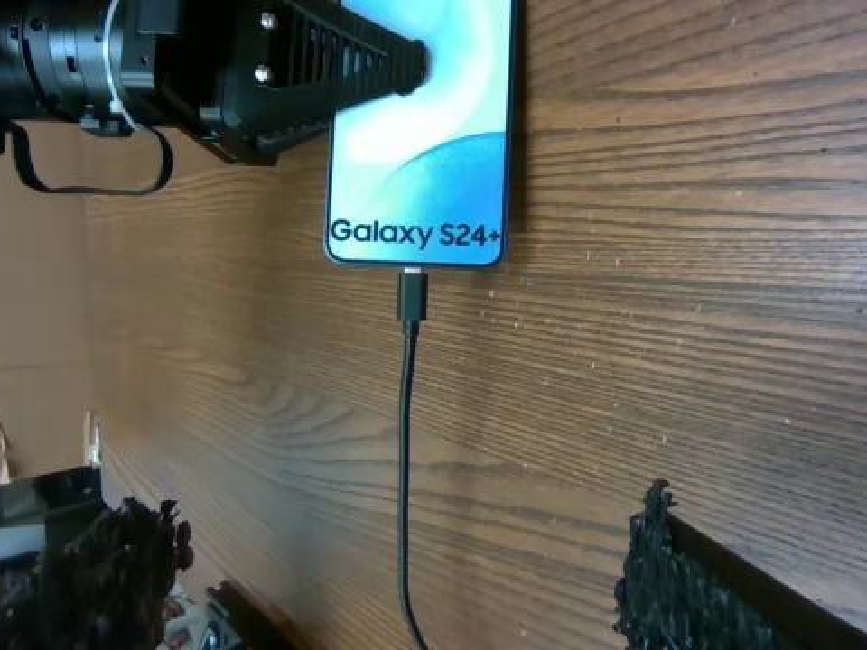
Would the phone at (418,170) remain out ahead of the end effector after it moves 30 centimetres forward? nope
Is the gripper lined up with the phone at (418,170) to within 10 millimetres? nope
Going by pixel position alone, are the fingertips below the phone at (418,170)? yep
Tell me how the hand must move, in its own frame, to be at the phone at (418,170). right: 0.3 centimetres; up: 2.8 centimetres; forward: 17.4 centimetres
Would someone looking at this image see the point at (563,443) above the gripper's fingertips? yep
